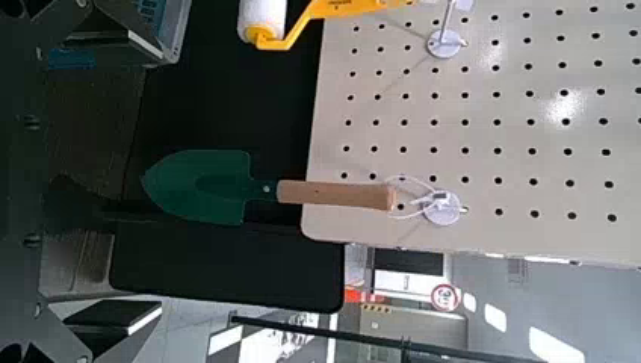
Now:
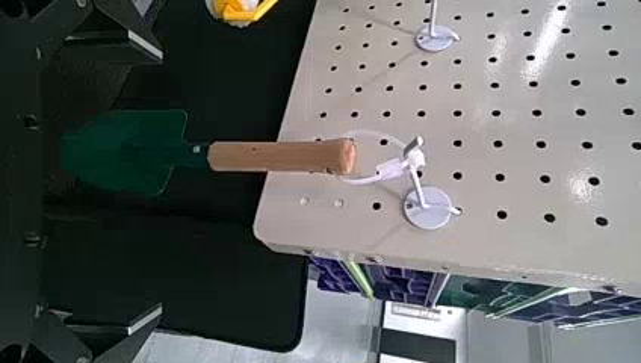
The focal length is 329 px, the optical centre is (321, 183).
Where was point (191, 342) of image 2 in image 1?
hidden
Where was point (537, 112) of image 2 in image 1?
[531, 121]
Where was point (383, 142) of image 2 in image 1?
[402, 149]
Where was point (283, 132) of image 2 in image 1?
[314, 140]
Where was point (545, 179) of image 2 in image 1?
[533, 182]
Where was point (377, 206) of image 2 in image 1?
[401, 207]
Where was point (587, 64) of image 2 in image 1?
[575, 74]
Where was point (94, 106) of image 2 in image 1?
[125, 111]
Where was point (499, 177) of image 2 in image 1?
[498, 181]
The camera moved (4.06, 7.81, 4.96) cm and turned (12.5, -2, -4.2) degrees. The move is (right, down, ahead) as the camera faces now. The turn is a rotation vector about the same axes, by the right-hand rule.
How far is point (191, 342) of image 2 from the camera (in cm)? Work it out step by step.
Match in image 1: hidden, so can't triangulate
Depth ≈ 142.6 cm
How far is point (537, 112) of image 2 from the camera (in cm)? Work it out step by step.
Match in image 1: (531, 121)
Lens distortion: small
Without the rotation = (531, 121) rotated by (-12.5, 2, 4.2) degrees = (546, 209)
Disparity in y = 209 - 112 = 97 px
Pixels from centre = 209 - 183 = 26 px
Depth = (focal length · move down - pixels from centre · move ahead) / disparity = (329 · 7.81 - 26 · 4.96) / 97 = (2569.49 - 128.96) / 97 = 2440.53 / 97 = 25.2 cm
